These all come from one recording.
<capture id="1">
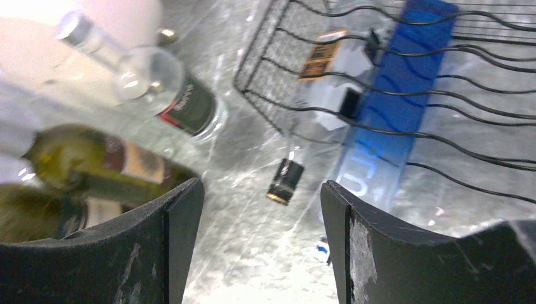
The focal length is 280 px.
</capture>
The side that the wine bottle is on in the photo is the left.
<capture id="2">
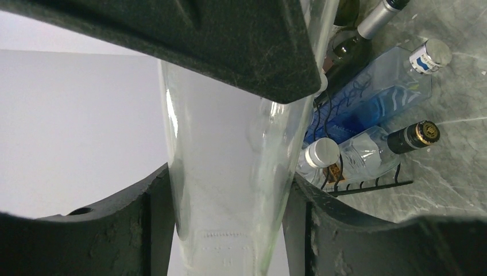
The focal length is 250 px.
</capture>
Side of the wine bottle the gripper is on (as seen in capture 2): left
